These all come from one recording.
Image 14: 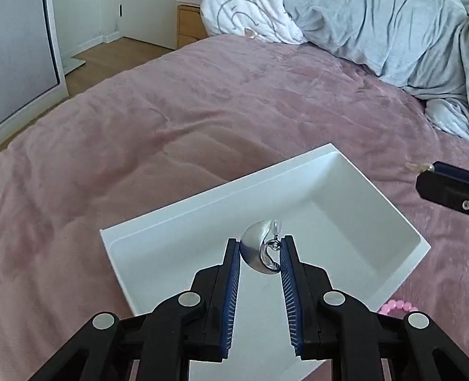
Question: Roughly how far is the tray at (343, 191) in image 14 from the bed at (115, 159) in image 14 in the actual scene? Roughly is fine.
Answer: 32 centimetres.

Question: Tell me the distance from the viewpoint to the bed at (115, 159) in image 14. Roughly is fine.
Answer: 38 centimetres.

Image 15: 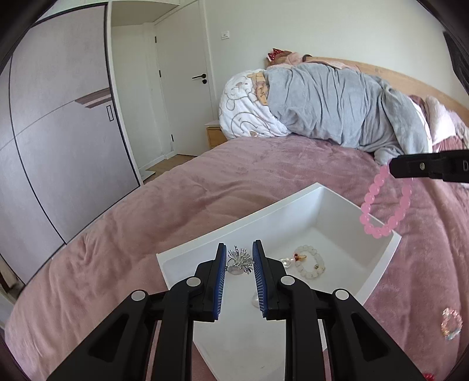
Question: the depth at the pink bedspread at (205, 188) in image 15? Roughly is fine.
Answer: 47 centimetres.

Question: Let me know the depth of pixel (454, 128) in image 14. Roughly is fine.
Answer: 58 centimetres.

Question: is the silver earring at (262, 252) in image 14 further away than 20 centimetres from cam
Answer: No.

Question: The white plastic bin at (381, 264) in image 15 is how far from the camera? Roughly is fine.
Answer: 15 centimetres.

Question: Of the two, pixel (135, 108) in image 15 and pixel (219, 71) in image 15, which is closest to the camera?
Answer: Pixel (219, 71) in image 15.

